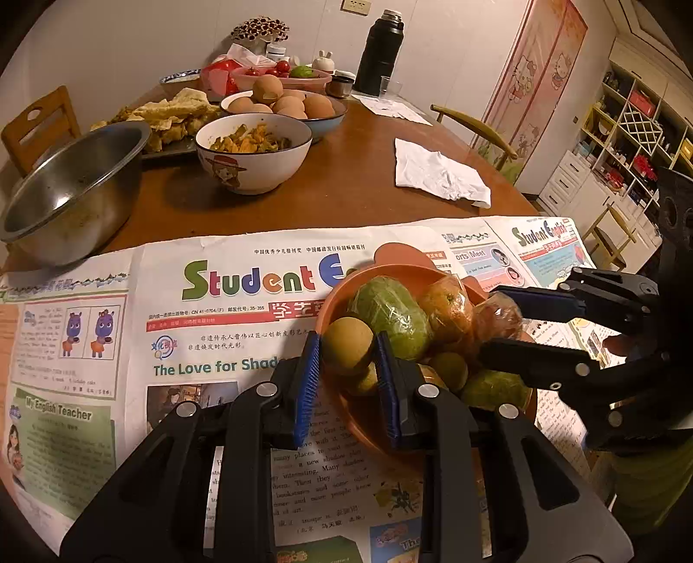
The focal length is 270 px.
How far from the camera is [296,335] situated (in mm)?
157

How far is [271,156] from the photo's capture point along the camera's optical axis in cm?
19.2

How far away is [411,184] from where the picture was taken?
0.311 meters

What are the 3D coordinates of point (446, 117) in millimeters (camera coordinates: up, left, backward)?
(913, -575, -1250)

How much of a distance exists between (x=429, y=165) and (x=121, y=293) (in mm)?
412

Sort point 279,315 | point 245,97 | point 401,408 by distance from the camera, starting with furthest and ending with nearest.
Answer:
point 245,97, point 279,315, point 401,408

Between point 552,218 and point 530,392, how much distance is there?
37.3cm

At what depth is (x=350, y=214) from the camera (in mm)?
250

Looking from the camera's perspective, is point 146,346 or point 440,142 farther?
point 440,142

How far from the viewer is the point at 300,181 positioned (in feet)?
0.889

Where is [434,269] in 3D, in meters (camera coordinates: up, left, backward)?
(0.005, -0.063, -0.184)

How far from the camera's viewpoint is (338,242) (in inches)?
8.23

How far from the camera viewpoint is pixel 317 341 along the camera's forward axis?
0.376 ft

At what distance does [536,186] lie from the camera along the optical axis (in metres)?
2.236

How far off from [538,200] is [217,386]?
3425 millimetres

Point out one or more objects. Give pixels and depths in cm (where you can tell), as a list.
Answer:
- round wooden table [346, 186]: 28.2 cm
- black thermos [383, 52]: 54.9 cm
- crumpled napkin [437, 173]: 35.5 cm
- steel basin [69, 190]
- cartoon-cat door curtain [545, 73]

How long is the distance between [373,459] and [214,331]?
11.7 cm

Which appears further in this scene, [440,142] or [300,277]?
[440,142]
